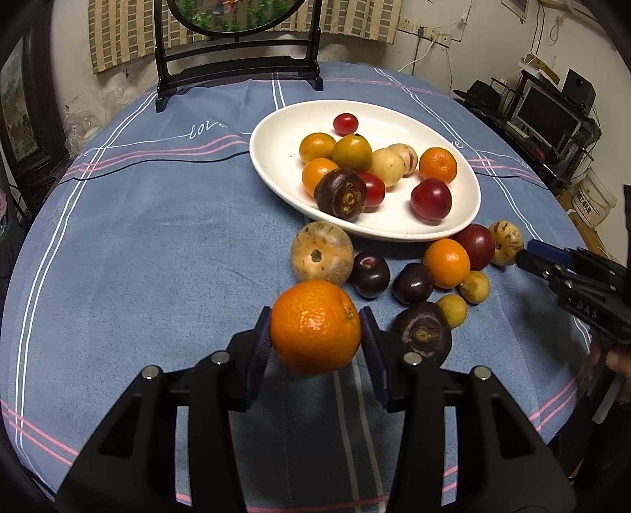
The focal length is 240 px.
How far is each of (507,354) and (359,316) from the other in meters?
0.157

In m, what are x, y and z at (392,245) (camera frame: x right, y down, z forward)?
(0.065, -0.004, 0.199)

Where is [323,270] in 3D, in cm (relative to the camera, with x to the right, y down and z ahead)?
(0.5, 1.2, 15.1)

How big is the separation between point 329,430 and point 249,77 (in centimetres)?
64.6

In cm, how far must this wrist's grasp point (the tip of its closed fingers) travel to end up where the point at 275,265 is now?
6.2

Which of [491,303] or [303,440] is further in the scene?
[491,303]

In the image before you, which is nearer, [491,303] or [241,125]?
[491,303]

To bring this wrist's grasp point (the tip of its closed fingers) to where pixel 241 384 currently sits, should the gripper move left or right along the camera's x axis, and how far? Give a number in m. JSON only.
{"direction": "left", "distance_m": 0.023}

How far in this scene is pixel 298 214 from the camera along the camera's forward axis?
0.675 ft

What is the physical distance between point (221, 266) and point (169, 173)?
0.482ft

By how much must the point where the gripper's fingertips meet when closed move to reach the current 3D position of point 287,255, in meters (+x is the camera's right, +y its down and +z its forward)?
(-0.021, -0.031, 0.054)

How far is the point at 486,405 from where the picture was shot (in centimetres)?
4.7

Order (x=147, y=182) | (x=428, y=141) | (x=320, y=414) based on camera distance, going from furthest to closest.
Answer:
(x=428, y=141) > (x=147, y=182) > (x=320, y=414)

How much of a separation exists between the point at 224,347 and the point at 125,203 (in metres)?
0.194

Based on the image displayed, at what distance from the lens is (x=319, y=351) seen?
9.3cm

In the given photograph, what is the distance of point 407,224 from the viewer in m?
0.210

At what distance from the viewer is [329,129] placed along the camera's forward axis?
295 millimetres

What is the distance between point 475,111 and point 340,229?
1446 millimetres

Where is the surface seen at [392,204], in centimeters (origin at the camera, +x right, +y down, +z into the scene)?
(7.5, -4.4, 22.4)

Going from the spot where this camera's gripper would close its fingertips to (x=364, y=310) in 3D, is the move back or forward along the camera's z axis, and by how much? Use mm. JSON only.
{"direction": "back", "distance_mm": 22}

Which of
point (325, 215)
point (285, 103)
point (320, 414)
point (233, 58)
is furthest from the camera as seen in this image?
point (233, 58)

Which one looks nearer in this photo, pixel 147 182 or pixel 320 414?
pixel 320 414

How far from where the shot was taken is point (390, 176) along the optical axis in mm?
214

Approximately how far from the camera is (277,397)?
0.408 feet

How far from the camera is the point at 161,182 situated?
219mm

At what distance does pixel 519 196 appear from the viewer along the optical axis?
282mm

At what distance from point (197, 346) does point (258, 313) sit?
0.156 ft
